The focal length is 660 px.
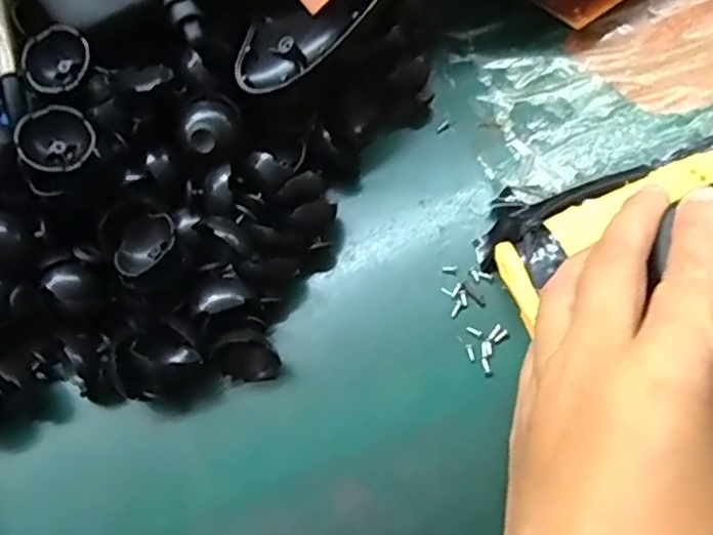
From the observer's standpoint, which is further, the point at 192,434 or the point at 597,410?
the point at 192,434

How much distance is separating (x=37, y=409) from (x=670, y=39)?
332mm

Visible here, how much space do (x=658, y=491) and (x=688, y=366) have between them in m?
0.034

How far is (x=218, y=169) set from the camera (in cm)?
27.9

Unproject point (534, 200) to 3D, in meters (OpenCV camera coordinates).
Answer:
(0.078, -0.029, 0.290)

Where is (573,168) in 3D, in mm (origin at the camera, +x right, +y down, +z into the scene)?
(96, -44, 294)

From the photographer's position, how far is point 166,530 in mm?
253

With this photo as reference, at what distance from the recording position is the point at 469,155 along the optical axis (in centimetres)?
30.2

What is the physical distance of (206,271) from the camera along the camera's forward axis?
26.8 cm

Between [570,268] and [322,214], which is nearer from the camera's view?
[570,268]

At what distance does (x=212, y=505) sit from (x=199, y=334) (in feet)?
0.214

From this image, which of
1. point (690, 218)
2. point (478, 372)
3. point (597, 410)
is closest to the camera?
point (597, 410)

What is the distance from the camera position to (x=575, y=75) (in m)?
0.313

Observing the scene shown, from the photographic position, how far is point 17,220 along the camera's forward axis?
0.269 m

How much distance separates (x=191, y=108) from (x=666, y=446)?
0.221 metres

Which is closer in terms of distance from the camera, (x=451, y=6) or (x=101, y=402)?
(x=101, y=402)

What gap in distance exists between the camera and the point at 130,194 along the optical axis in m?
0.281

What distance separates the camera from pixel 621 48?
31.6 cm

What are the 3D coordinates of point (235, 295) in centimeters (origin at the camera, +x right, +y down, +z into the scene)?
(-4.9, 1.1, 26.7)

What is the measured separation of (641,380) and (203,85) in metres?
0.206

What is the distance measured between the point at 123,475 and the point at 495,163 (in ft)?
0.676

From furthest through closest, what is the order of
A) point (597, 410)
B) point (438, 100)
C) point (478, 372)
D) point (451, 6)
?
point (451, 6) > point (438, 100) > point (478, 372) > point (597, 410)

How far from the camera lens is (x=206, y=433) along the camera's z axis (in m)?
0.268
